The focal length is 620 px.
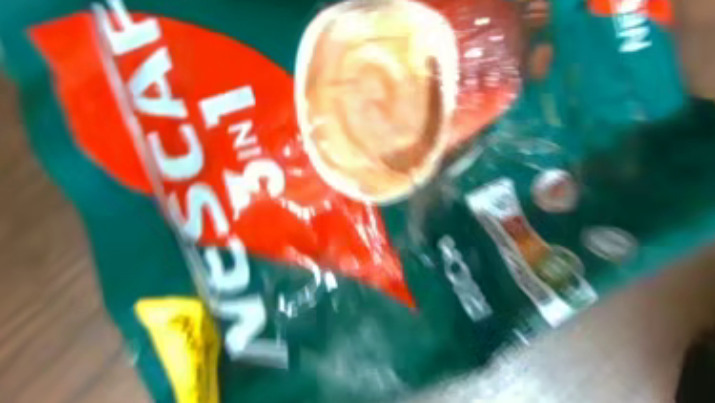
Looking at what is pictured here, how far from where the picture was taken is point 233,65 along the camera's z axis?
0.501 feet

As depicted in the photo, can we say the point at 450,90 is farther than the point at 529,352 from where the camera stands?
No

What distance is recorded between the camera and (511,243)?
18.7 centimetres

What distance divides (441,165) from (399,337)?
51 millimetres

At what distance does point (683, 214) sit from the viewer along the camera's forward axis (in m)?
0.191

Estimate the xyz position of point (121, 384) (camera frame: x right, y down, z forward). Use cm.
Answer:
(-9.5, 7.3, 25.0)

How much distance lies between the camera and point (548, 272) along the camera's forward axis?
0.609ft

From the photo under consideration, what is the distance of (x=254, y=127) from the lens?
15.6cm

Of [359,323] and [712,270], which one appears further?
[712,270]

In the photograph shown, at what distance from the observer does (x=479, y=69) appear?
0.554 feet

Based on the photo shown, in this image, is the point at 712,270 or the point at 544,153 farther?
the point at 712,270

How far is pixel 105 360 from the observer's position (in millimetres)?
246

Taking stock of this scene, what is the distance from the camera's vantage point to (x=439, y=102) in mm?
165

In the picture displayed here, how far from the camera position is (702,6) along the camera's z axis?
0.242 metres

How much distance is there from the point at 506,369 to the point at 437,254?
4.54 inches

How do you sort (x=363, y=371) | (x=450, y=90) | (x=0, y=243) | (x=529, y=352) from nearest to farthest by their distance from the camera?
1. (x=450, y=90)
2. (x=363, y=371)
3. (x=0, y=243)
4. (x=529, y=352)

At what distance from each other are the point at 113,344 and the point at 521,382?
0.172 metres

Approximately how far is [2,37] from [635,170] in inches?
7.84

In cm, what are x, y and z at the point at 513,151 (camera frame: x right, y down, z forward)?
(4.7, -1.5, 18.6)

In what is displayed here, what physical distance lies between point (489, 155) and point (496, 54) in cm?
3.1

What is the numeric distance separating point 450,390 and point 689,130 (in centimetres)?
14.3

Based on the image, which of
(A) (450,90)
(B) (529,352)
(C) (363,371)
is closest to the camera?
(A) (450,90)

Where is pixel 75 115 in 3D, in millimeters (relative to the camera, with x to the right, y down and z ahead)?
(-87, -26, 186)
